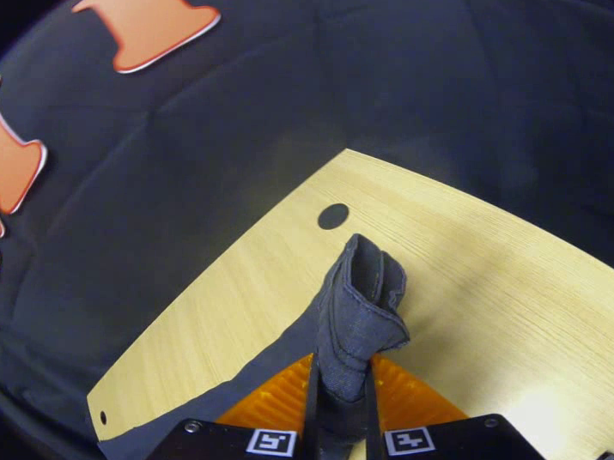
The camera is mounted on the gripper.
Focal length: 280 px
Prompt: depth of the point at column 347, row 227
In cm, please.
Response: ~41.9 centimeters

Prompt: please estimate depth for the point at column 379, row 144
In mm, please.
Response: ~594 millimeters

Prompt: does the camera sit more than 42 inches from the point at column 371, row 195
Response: no

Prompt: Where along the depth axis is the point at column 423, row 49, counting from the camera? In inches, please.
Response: ~16.9 inches

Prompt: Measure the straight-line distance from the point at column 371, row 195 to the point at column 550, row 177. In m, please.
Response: ~0.493 meters

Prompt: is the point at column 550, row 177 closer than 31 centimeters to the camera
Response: no

